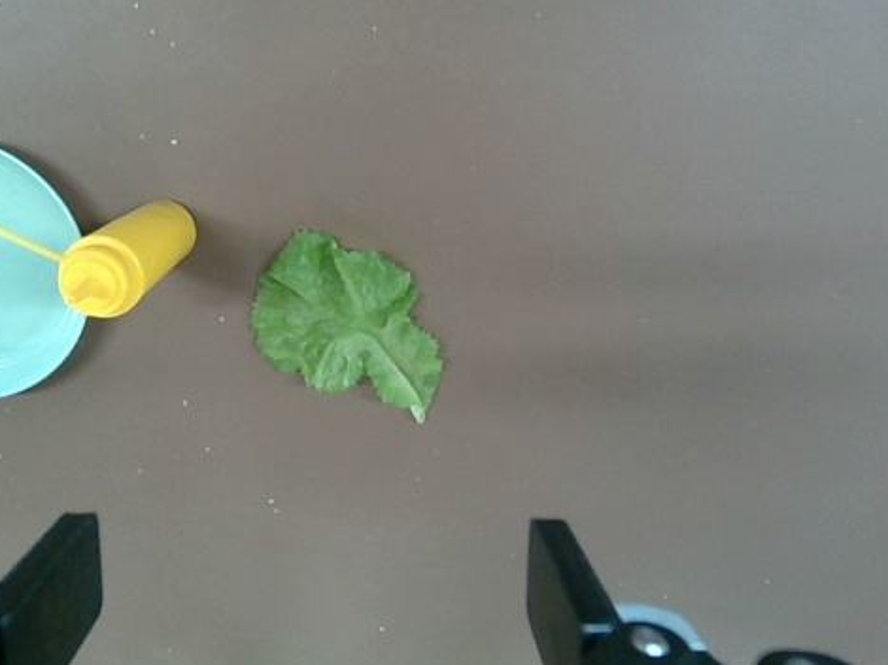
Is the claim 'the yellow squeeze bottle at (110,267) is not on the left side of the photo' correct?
No.
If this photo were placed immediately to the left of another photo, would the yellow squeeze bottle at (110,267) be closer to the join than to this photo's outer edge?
No.
